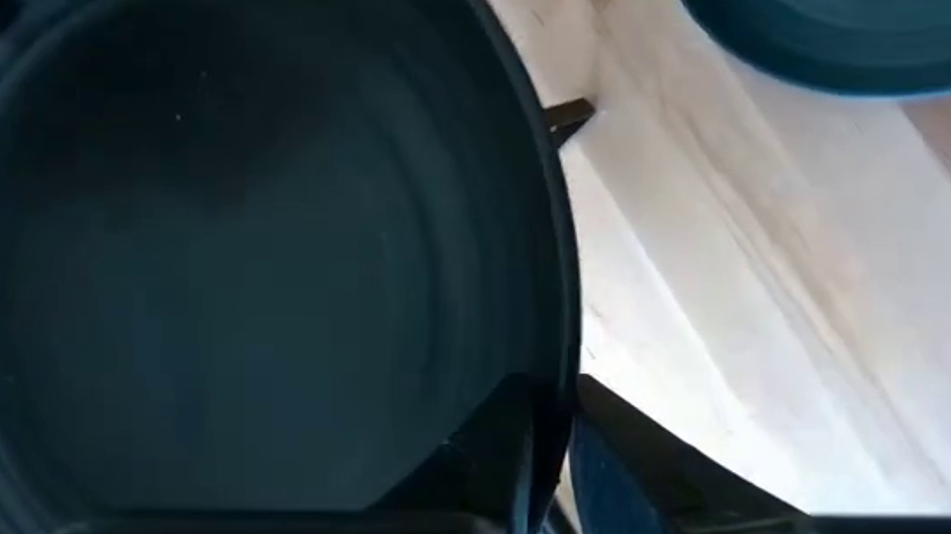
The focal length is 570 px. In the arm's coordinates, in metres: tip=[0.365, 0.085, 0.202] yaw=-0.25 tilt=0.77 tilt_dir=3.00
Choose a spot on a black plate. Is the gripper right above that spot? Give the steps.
Black plate: pixel (884, 37)
Going straight down, the gripper lands at: (862, 200)
Gap right in the picture ~ -0.003 m
Gap up in the picture ~ 0.065 m
Picture right, in the arm's axes = (cos(yaw), sin(yaw)) = (cos(-0.25), sin(-0.25)) = (0.969, -0.247)
Picture up, in the arm's axes = (-sin(yaw), cos(yaw)) = (0.247, 0.969)
Move = gap right * picture right + gap up * picture up = -0.003 * (0.969, -0.247) + 0.065 * (0.247, 0.969) = (0.013, 0.064) m
Target = tip + move = (0.365, 0.085) + (0.013, 0.064) = (0.378, 0.149) m
Length of the move = sqrt(0.013**2 + 0.064**2) = 0.065 m
Lined up (within 0.02 m)? 0.065 >= 0.02, so no
